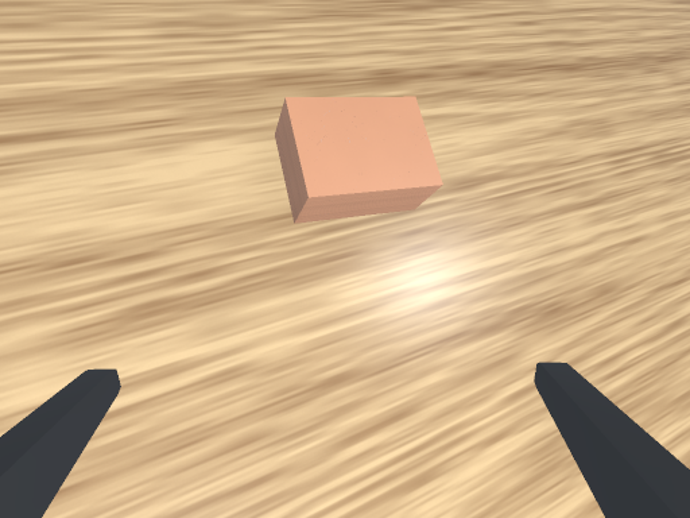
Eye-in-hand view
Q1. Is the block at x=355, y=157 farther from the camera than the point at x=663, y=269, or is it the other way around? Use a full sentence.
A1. Of the block at x=355, y=157 and the point at x=663, y=269, the more distant from the viewpoint is the point at x=663, y=269.

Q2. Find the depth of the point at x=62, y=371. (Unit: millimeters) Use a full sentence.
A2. The point at x=62, y=371 has a depth from the camera of 180 millimeters.

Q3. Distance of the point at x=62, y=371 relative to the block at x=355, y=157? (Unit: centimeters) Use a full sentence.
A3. As the crow flies, the block at x=355, y=157 to the point at x=62, y=371 is 16.3 centimeters.

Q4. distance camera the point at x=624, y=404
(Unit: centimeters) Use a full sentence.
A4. The estimated depth of the point at x=624, y=404 from the camera is 26.6 centimeters.

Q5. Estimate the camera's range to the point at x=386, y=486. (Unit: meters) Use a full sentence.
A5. In this image, the depth of the point at x=386, y=486 is roughly 0.207 meters.

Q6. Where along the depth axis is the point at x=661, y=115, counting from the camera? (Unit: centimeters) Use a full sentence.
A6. The distance between the lens and the point at x=661, y=115 is 36.9 centimeters.

